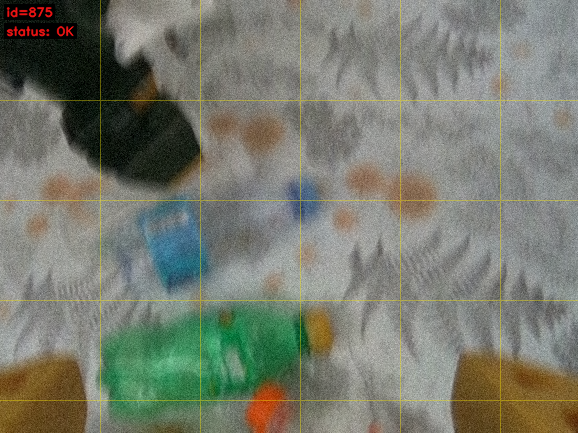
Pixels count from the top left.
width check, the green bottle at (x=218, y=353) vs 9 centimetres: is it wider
No
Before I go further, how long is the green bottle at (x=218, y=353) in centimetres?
15.8 centimetres
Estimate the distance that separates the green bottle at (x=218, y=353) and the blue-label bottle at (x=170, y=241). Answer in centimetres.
8.5 centimetres
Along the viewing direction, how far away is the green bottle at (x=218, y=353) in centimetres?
35.2 centimetres
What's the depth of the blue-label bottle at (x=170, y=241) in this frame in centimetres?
38.2 centimetres
